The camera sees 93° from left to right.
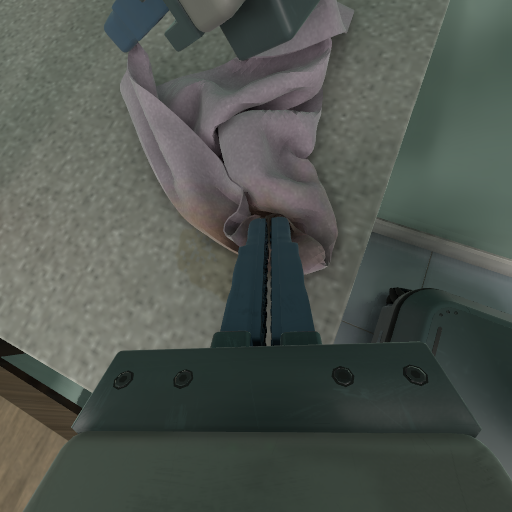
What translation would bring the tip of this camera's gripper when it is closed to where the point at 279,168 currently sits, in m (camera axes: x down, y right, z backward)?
(-0.043, 0.007, -0.003)

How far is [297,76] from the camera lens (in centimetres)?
16.8

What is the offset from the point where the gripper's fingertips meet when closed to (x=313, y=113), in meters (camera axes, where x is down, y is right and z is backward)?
(-0.083, 0.032, -0.005)

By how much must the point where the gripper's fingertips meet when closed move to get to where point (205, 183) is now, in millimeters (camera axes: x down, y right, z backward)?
(-33, -45, -4)

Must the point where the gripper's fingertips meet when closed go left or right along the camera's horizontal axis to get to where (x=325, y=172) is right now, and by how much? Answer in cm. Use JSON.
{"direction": "right", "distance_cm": 4.3}

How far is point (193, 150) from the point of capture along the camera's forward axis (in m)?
0.17

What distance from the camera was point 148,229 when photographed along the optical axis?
0.618 ft

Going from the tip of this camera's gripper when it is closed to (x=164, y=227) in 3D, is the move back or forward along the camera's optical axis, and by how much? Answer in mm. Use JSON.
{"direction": "forward", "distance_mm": 20}

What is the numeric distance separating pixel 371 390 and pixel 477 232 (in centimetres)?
95.3

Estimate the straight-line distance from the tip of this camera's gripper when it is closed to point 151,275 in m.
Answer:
0.09

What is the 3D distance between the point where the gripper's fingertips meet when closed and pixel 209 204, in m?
0.04

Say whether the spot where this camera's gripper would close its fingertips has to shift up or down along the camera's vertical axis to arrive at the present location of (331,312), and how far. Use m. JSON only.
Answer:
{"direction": "down", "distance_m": 0.056}

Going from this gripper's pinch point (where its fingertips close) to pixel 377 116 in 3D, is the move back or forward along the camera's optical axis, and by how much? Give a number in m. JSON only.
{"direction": "forward", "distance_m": 0.022}

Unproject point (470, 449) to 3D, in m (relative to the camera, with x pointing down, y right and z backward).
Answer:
(0.032, 0.036, -0.040)

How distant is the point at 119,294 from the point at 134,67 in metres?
0.17

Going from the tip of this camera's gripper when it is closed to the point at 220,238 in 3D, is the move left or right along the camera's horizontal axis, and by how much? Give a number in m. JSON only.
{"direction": "left", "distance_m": 0.034}

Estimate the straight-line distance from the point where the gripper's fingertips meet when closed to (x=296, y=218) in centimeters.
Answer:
2.1

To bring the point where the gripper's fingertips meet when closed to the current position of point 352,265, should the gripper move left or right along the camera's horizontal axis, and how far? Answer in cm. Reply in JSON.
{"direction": "right", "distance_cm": 5.6}

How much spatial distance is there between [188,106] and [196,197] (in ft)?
0.28

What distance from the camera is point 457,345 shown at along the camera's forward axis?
61.4cm
